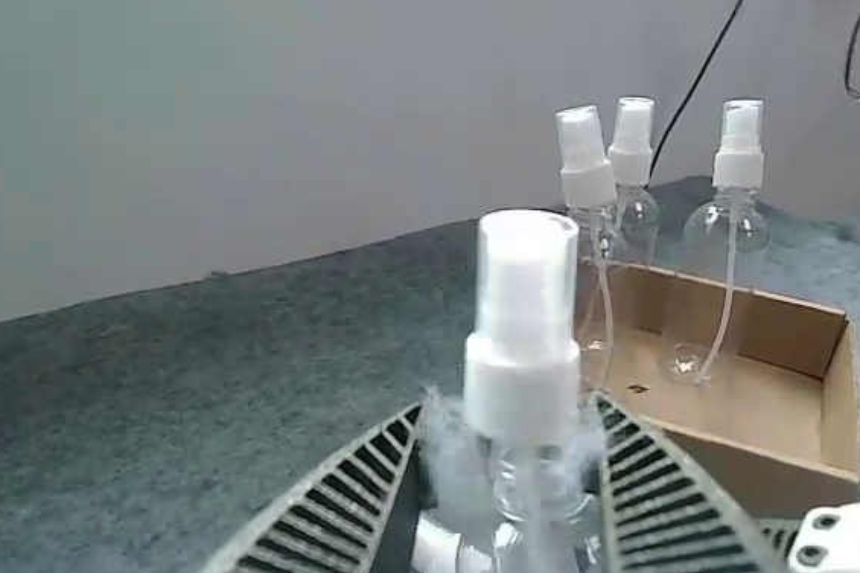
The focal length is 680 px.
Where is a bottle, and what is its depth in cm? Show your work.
Pixel: (726, 233)
Edges: (684, 231), (765, 251)
Apparent size = √((765 − 684)² + (251 − 231)²) = 83 px
Actual size ≈ 4.0 cm
Distance from the camera = focal length × actual size / apparent size = 680 × 4.0 / 83 = 32.8 cm
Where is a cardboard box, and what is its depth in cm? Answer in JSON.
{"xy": [774, 424], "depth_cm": 35.7}
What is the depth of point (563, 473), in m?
0.114
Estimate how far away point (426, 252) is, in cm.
55.1
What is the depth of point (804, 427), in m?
0.356
